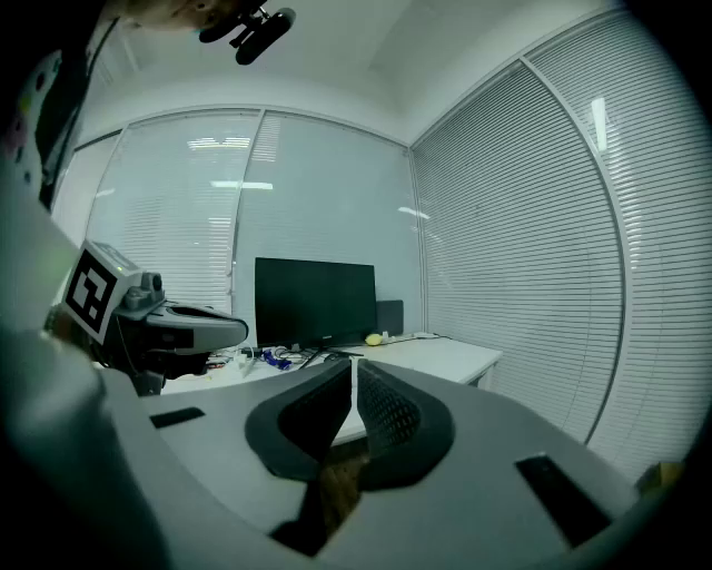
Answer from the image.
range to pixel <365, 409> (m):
0.091
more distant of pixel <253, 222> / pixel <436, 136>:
pixel <436, 136>
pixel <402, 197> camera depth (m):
1.210
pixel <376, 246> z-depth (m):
1.101
